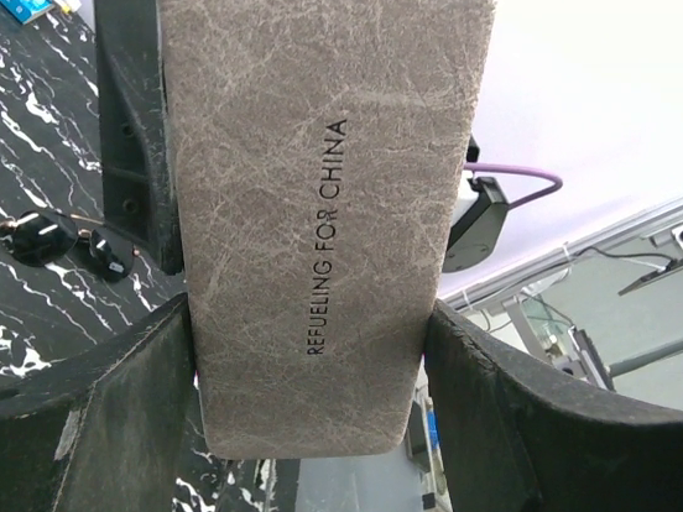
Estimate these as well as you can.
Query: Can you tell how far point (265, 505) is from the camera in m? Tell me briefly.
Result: Point (265, 505) appears at a camera distance of 0.568m.
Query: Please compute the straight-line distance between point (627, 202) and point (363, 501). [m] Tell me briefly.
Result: A string stretched from point (627, 202) to point (363, 501) would measure 0.712m.
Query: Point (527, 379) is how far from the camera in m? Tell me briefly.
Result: Seen from the camera, point (527, 379) lies at a depth of 0.086m.
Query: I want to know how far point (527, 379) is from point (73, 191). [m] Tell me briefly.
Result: The straight-line distance between point (527, 379) and point (73, 191) is 0.561m.
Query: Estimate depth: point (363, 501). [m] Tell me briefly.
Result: Along the camera's viewing axis, point (363, 501) is 0.764m out.
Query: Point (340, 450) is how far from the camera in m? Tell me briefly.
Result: Point (340, 450) has a depth from the camera of 0.157m.
